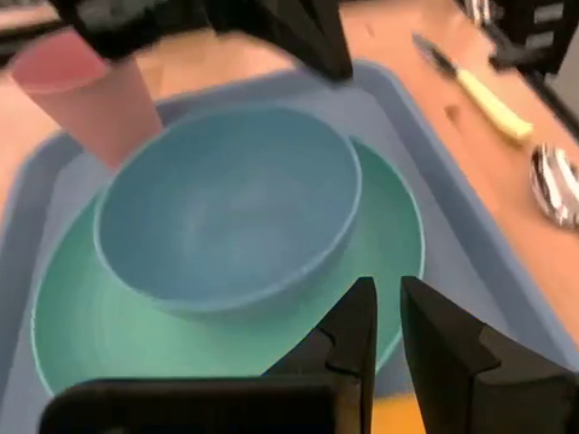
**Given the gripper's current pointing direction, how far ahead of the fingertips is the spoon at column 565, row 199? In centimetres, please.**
Roughly 17.9 centimetres ahead of the tips.

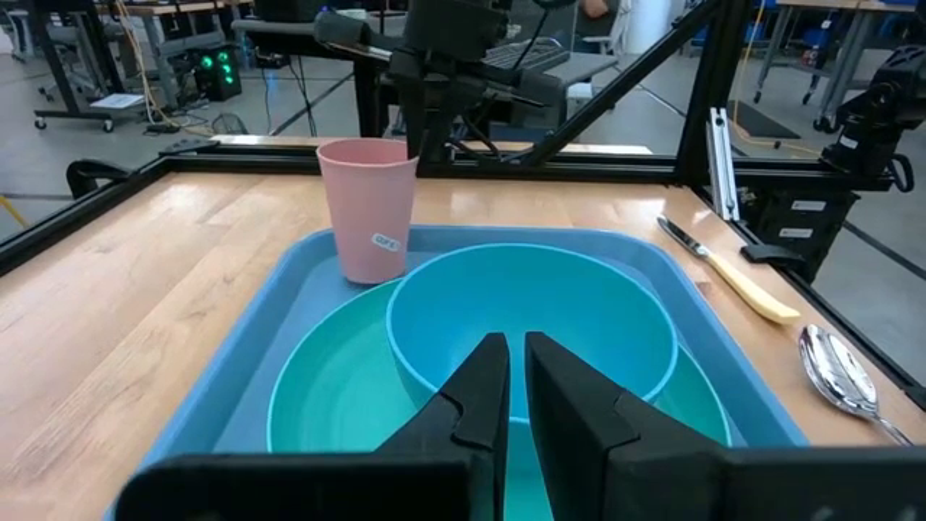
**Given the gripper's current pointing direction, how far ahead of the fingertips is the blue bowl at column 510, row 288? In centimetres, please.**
Roughly 18.1 centimetres ahead of the tips.

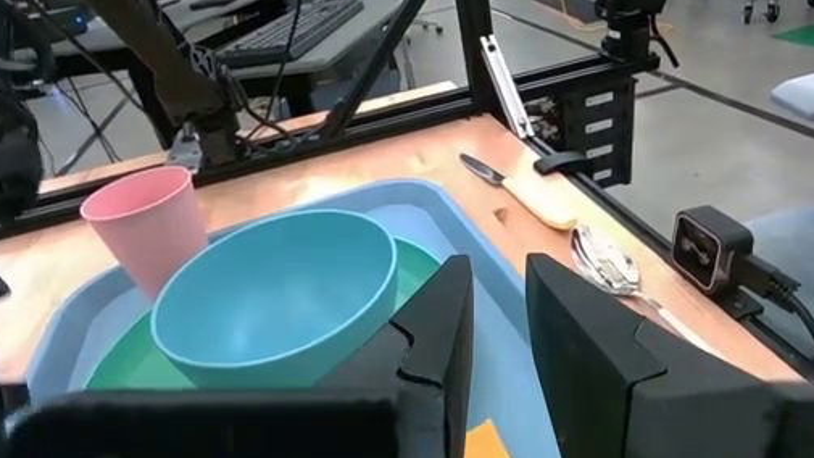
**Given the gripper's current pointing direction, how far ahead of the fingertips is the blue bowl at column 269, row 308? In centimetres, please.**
Roughly 22.2 centimetres ahead of the tips.

